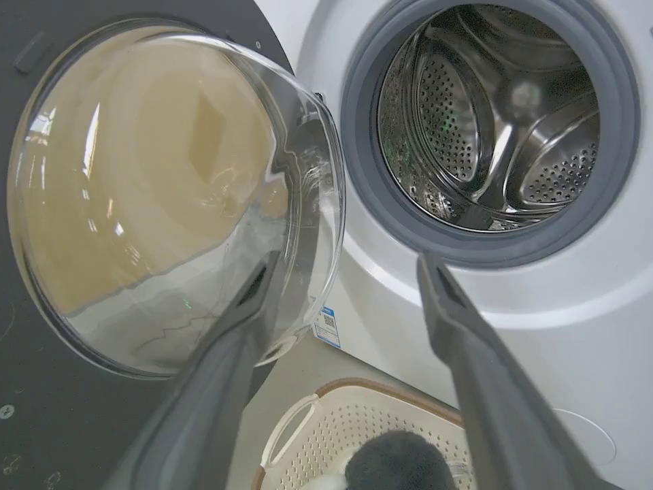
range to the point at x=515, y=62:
0.603 meters
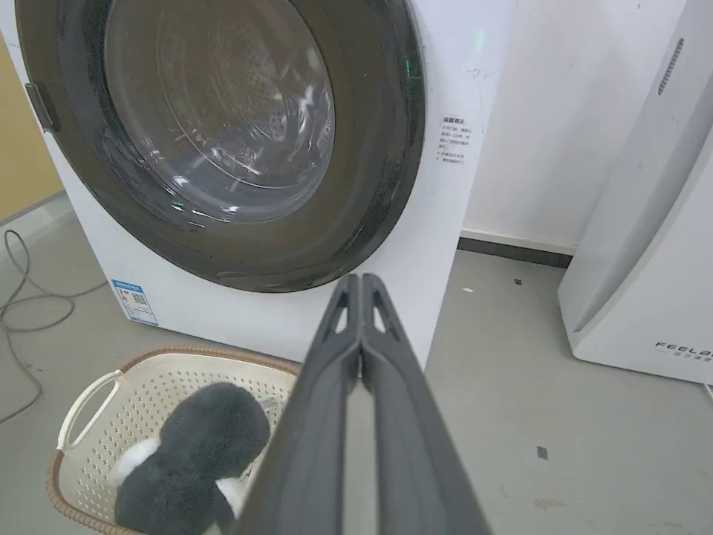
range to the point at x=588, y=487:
0.549 meters
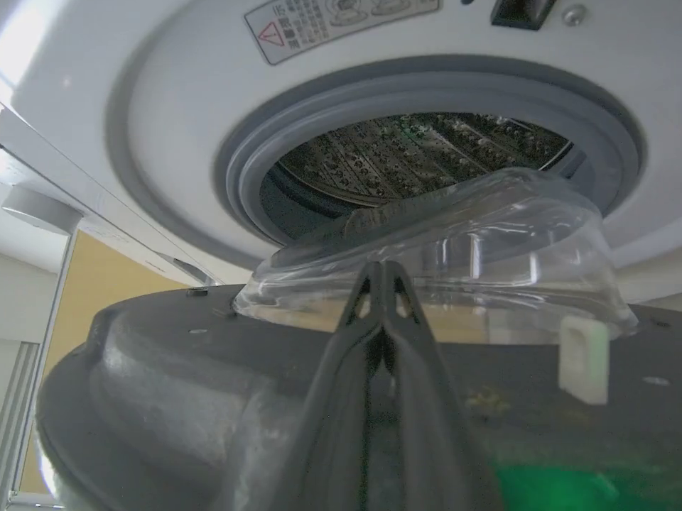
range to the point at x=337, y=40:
0.147 meters
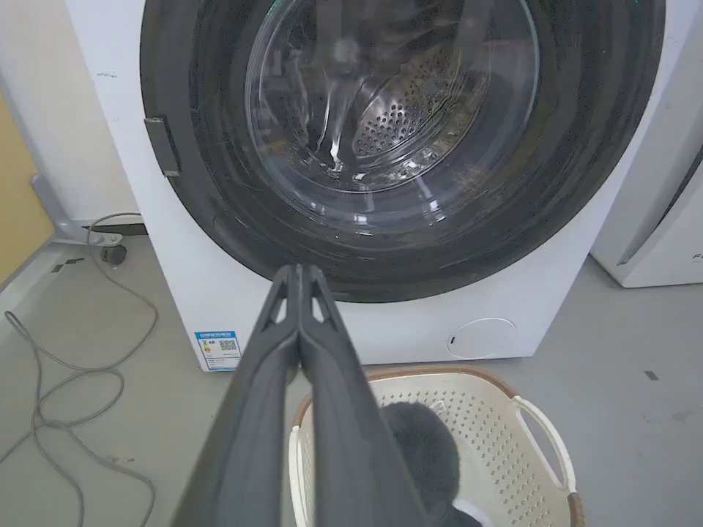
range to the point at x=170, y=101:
0.320 meters
